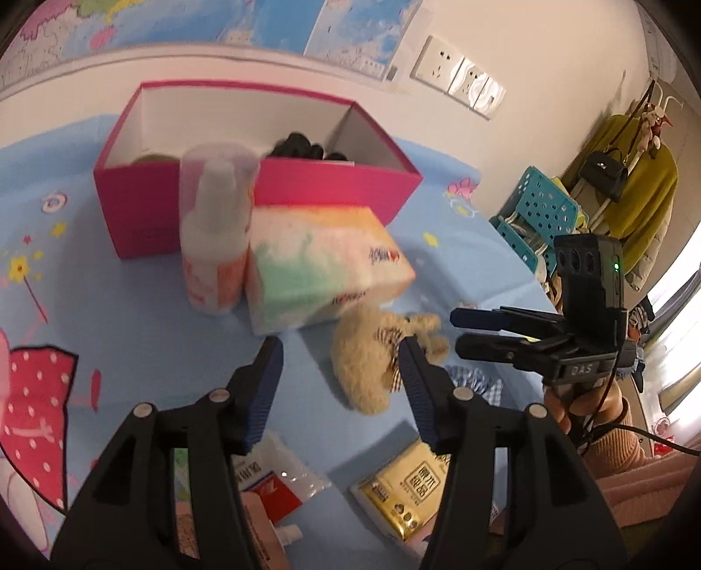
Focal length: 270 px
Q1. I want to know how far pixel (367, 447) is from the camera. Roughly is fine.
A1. 16 cm

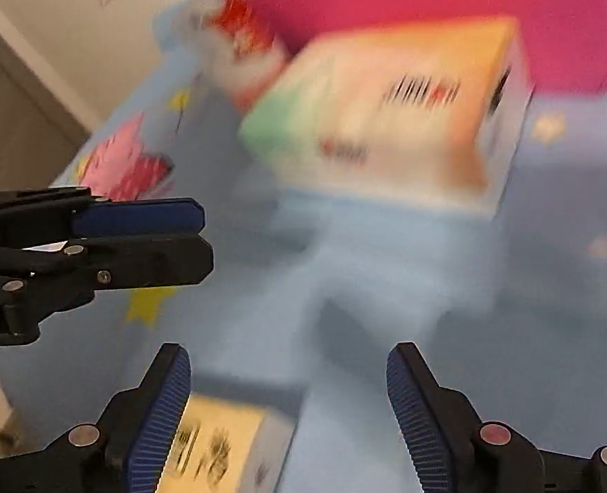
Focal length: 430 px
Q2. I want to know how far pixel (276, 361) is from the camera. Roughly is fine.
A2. 18 cm

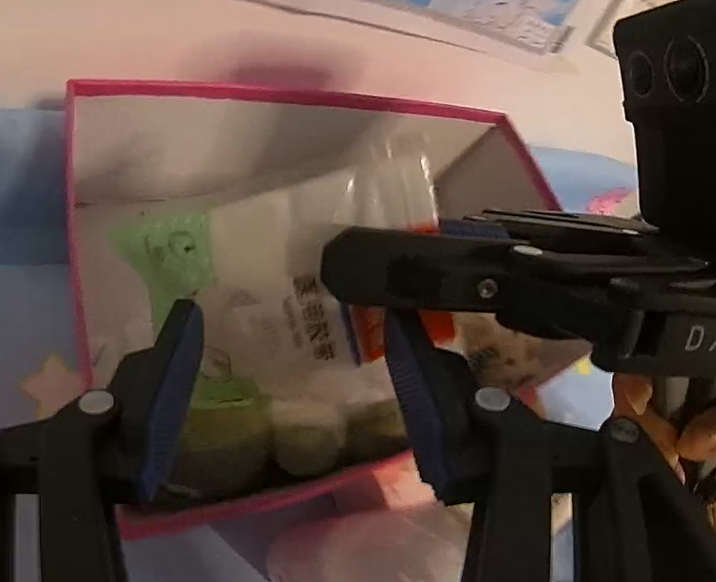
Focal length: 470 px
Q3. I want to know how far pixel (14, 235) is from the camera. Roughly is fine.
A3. 21 cm

